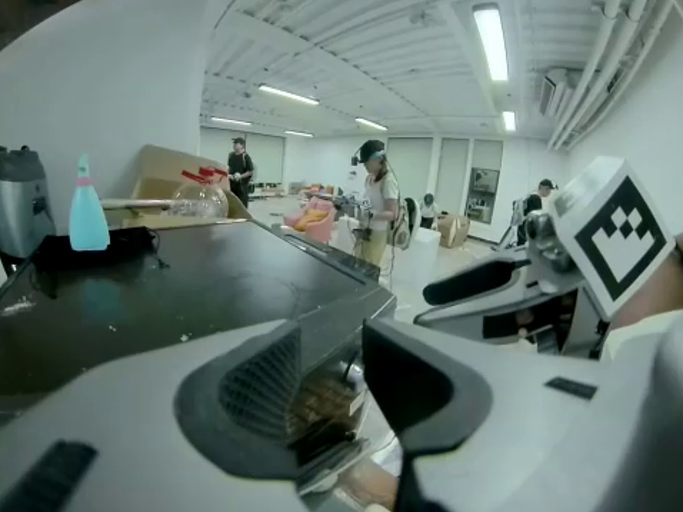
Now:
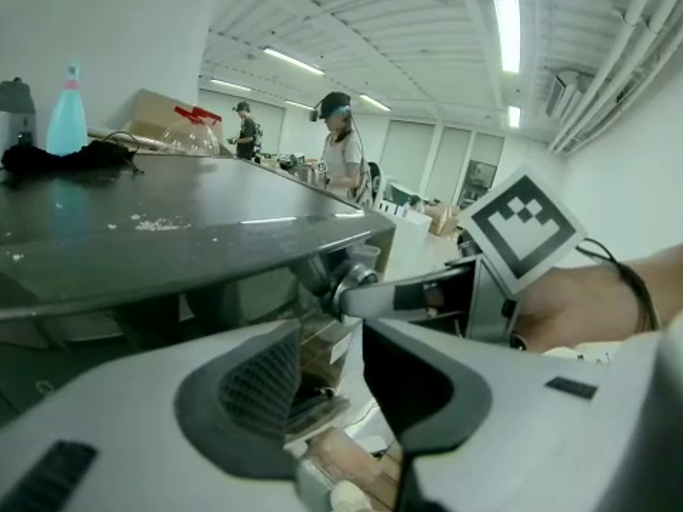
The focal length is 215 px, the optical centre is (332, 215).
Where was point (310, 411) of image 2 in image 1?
[342, 452]
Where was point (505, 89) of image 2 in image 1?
[496, 95]
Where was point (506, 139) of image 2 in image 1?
[505, 142]
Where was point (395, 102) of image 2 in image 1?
[391, 121]
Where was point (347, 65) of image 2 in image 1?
[341, 91]
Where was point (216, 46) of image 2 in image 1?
[213, 86]
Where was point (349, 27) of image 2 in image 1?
[338, 57]
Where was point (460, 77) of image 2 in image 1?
[451, 90]
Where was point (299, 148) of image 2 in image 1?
[303, 174]
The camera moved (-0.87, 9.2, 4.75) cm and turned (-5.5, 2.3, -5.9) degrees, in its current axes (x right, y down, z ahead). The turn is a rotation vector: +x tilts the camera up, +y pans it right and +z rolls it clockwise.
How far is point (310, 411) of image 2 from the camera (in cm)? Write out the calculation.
In image 1: (342, 452)
Lens distortion: too large to triangulate
Estimated depth ≈ 18.5 cm
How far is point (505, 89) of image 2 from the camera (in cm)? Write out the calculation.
In image 1: (496, 95)
Lens distortion: too large to triangulate
Estimated depth ≈ 265.8 cm
